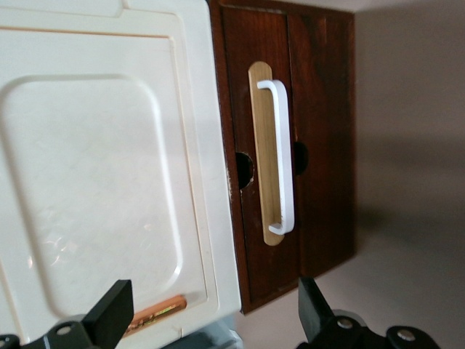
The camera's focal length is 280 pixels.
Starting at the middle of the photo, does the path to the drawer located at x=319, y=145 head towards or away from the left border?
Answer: away from
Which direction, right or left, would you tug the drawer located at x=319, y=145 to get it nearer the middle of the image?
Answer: left
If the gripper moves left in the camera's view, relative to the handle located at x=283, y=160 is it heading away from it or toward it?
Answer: away from it
